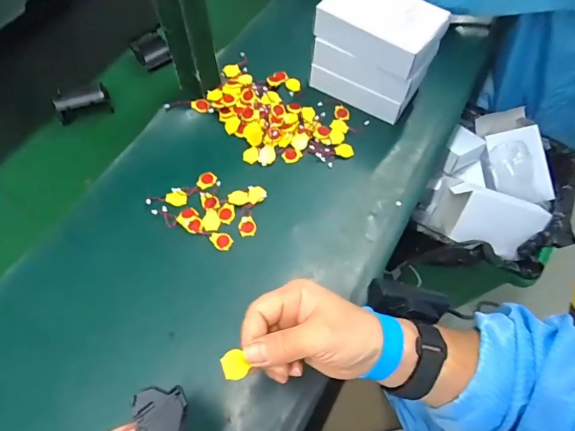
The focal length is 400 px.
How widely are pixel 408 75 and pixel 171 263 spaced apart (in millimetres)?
356

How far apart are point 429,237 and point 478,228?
75mm

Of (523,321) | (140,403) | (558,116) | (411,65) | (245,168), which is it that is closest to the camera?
(140,403)

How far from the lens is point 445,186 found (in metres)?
0.666

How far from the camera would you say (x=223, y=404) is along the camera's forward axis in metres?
0.397

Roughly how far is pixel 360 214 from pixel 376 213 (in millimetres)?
19

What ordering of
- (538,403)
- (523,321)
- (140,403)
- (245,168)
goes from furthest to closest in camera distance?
1. (245,168)
2. (523,321)
3. (538,403)
4. (140,403)

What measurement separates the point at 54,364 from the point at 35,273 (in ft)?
0.323

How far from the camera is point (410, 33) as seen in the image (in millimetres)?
468

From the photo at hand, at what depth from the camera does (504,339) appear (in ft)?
1.090

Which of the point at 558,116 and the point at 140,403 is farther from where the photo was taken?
the point at 558,116

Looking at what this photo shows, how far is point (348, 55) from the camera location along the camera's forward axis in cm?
51.5

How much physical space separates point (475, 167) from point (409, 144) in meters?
0.258

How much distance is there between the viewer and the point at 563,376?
29.9cm

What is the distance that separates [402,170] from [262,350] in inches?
12.64

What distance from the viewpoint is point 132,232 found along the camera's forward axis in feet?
1.502

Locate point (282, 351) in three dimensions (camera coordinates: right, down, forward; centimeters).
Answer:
(-0.4, 9.7, 28.5)

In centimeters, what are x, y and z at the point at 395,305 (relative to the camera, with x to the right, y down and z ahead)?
(9.4, 7.9, 34.8)

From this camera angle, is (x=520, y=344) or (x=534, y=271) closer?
(x=520, y=344)

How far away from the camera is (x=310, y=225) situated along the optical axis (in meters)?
0.489

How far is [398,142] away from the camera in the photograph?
540mm

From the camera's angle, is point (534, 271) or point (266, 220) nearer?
point (266, 220)

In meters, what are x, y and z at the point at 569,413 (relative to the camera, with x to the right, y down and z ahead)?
(0.201, 0.141, 0.285)
